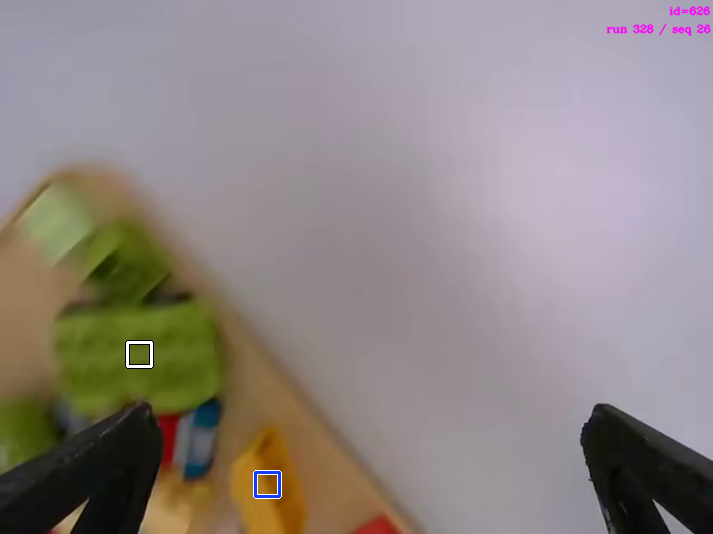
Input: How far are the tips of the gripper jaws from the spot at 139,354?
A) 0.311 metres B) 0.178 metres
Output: B) 0.178 metres
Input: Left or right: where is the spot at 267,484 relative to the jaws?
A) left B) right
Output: A) left
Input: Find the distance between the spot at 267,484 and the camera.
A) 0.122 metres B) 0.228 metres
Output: B) 0.228 metres
